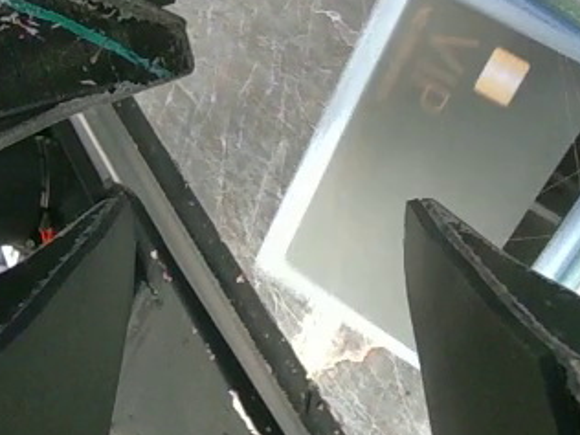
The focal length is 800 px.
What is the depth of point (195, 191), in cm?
31.0
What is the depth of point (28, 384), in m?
0.08
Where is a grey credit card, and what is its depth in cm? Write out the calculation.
Pixel: (476, 111)
Edge pixels: (344, 124), (531, 223)
Apparent span = sqrt((531 - 344)^2 + (223 - 124)^2) = 212 px
Physical span ≈ 5.0 cm
Distance from the camera = focal length * physical span / apparent span = 800 * 5.0 / 212 = 18.9 cm
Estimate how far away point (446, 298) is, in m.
0.11
